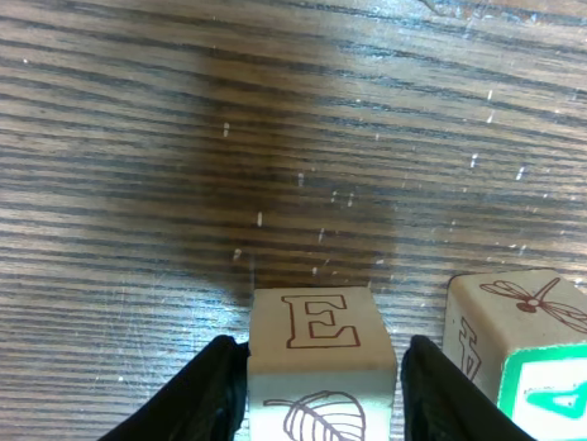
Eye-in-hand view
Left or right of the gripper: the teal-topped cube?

Right

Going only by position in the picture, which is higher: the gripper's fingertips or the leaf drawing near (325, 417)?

The gripper's fingertips

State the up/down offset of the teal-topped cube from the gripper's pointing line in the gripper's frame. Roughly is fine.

Up: 0.01 m

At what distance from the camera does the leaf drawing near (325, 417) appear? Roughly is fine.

Roughly 0.08 m

